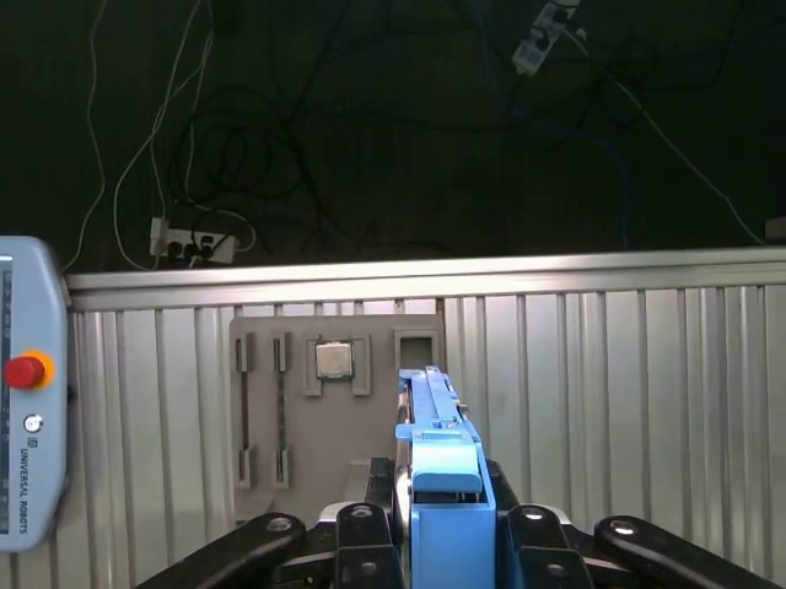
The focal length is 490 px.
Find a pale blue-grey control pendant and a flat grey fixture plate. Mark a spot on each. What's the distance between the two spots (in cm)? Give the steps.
Pale blue-grey control pendant: pixel (25, 406), depth ≈ 44.6 cm
Flat grey fixture plate: pixel (264, 419), depth ≈ 47.3 cm
Difference in the image plane ≈ 21.7 cm
Depth difference = 47.3 - 44.6 = 2.7 cm
Straight-line distance = sqrt(difference in the image plane^2 + depth difference^2) = sqrt(21.7^2 + 2.7^2) = 21.9 cm
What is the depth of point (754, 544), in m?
0.485
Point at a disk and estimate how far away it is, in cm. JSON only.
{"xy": [436, 423], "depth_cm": 14.8}
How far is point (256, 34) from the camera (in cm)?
131.0
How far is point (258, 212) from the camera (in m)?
1.314
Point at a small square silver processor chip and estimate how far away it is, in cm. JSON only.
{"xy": [333, 358], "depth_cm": 46.1}
